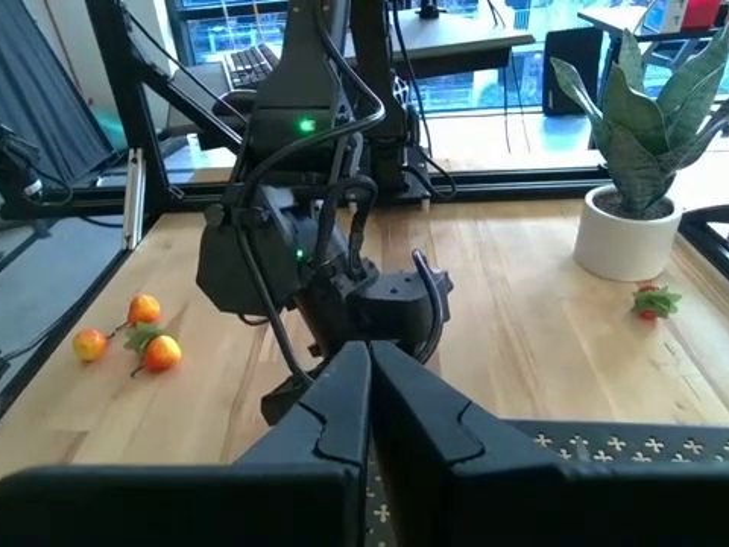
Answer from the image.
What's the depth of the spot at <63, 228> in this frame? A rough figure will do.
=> approx. 2.6 meters
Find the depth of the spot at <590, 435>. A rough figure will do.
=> approx. 0.2 meters
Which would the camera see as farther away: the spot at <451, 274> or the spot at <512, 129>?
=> the spot at <512, 129>
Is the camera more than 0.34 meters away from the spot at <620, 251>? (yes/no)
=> yes
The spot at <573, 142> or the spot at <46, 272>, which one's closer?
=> the spot at <46, 272>
